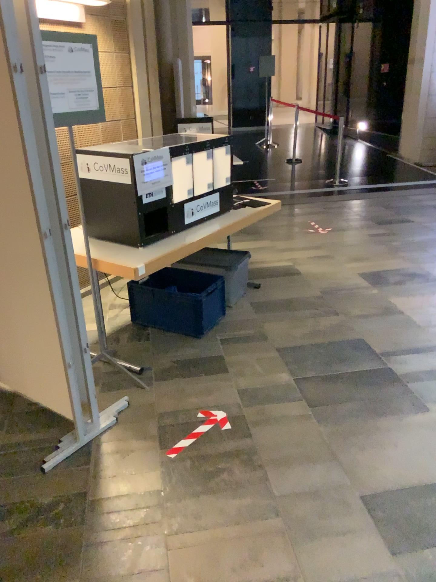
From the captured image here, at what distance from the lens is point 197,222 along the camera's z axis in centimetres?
314

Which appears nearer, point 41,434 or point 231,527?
point 231,527

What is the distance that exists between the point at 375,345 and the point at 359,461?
3.54 feet

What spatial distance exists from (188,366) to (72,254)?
953mm

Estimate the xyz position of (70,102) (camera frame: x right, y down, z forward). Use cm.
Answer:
(-69, -89, 225)

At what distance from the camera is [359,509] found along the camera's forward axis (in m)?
1.91

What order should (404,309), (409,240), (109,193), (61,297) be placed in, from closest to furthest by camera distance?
1. (61,297)
2. (109,193)
3. (404,309)
4. (409,240)

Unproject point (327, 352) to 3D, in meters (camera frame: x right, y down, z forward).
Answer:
(0.69, 0.38, 3.03)

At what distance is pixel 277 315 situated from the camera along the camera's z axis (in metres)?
3.52

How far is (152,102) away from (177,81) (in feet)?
2.50

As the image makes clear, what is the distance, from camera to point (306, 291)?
3915 mm

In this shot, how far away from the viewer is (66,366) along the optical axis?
7.25 ft

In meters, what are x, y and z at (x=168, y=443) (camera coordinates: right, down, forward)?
(-0.24, 0.72, 2.30)

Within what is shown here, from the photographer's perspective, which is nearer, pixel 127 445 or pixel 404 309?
pixel 127 445

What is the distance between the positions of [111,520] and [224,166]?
230 centimetres

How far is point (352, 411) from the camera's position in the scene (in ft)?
8.12

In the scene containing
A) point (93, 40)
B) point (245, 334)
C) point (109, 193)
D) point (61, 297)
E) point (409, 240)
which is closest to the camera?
point (61, 297)

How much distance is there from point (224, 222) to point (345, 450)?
1640 millimetres

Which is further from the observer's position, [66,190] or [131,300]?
[131,300]

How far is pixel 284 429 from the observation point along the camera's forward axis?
2371 mm

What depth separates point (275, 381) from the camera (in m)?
2.76

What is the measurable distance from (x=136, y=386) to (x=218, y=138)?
173cm

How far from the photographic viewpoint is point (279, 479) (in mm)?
2070
